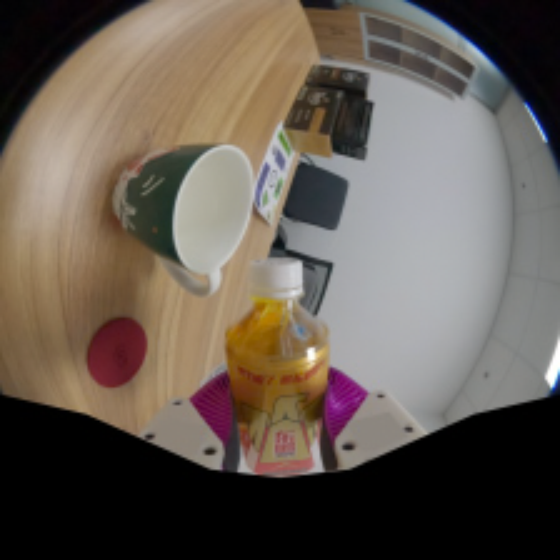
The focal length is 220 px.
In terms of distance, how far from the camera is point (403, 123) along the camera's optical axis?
1261 mm

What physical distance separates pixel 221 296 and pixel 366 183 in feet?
4.862

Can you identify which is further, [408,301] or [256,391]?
[408,301]

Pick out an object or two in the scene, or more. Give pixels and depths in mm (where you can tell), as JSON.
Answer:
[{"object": "floor", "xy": [451, 226], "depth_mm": 1269}, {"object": "small round coaster", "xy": [118, 353], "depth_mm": 169}, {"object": "green mug", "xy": [196, 206], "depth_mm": 170}, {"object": "upright bottle", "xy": [278, 363], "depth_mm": 88}, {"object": "wooden table", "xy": [151, 101]}]

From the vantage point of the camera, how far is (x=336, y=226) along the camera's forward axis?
1.295m

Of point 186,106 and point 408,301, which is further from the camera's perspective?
point 408,301

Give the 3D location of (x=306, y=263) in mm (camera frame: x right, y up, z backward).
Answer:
(134, 81, -1173)

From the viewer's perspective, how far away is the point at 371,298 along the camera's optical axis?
150.8 centimetres

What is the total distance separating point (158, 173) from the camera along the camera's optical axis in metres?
0.098

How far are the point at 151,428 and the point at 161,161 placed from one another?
141 mm

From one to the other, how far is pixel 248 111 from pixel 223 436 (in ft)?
1.155

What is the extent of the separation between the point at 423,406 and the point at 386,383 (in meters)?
0.559

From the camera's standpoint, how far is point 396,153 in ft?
4.366

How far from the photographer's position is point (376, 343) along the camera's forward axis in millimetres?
1526

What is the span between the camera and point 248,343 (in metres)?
0.095

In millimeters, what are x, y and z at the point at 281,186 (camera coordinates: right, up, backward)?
(0, 209, -463)

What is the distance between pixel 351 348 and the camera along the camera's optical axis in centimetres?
158.1

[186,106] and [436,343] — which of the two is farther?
[436,343]
